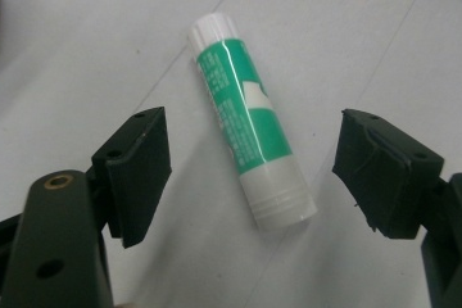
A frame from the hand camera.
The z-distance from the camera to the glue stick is 111 mm.
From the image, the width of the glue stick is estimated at 23 mm.
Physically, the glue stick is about 95 mm in length.
